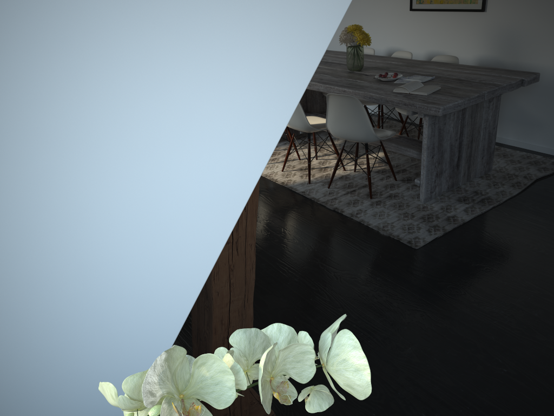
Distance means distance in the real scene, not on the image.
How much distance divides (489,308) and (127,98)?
7.60ft

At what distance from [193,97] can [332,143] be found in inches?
138

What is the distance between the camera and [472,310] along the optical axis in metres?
2.40

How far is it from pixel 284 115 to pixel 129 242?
0.27 metres

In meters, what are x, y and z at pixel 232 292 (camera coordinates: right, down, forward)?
(-0.13, 0.26, 1.45)

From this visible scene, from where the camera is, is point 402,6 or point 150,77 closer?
point 150,77

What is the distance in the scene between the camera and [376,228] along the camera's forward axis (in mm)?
3191

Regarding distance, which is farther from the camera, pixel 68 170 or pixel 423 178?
pixel 423 178

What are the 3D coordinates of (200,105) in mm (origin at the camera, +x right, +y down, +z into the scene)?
(-95, -128, 597)

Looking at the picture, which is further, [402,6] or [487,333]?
[402,6]

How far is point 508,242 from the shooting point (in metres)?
2.93

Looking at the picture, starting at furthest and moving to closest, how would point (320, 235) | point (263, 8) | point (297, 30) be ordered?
point (320, 235)
point (297, 30)
point (263, 8)

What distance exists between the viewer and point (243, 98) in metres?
0.63

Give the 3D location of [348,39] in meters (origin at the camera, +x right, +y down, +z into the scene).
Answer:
(0.58, -1.36, 3.88)

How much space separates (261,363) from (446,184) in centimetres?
350

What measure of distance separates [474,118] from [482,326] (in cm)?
177

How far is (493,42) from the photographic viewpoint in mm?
4188

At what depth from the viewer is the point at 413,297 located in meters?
2.53

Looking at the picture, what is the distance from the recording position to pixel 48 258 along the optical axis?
0.55 metres

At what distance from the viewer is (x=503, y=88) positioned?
323 centimetres

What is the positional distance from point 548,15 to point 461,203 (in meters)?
1.72

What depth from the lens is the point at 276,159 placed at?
14.8 ft

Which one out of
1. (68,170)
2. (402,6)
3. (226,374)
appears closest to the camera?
(226,374)
